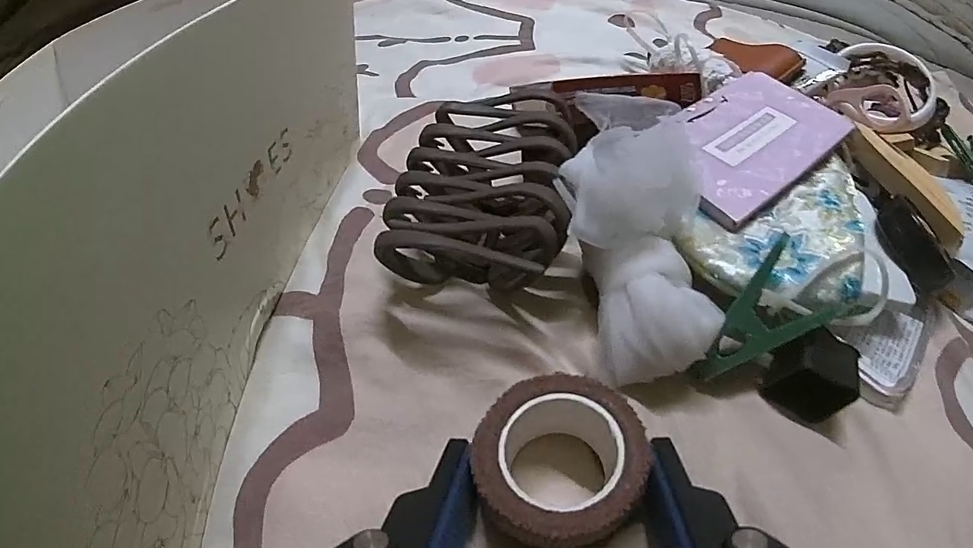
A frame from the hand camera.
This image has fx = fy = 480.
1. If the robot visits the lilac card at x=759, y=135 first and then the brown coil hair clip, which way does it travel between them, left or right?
left
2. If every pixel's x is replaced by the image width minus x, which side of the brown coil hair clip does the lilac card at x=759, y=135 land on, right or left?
left
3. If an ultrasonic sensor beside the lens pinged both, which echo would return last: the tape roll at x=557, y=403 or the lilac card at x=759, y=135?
the lilac card
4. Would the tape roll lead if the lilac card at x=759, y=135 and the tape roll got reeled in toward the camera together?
yes
